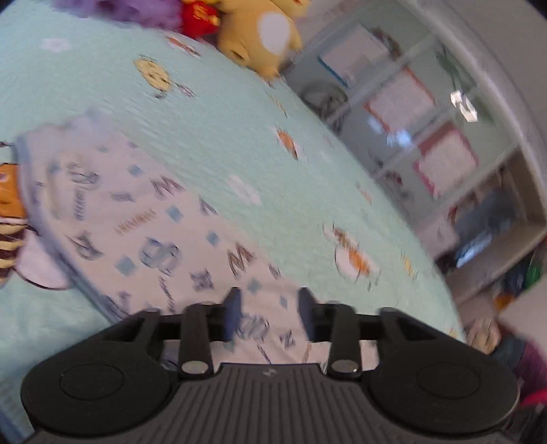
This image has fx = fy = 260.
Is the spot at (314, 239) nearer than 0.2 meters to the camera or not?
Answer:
No.
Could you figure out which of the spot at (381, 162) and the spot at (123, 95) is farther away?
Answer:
spot at (381, 162)
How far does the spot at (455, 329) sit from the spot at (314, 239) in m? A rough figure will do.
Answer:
1.10
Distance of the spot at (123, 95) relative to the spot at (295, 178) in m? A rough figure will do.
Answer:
0.28
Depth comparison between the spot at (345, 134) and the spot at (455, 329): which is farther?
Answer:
spot at (345, 134)
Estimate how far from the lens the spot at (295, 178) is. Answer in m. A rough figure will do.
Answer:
0.40
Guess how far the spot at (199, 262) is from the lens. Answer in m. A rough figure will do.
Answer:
0.16
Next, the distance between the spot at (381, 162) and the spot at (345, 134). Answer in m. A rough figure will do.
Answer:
0.42
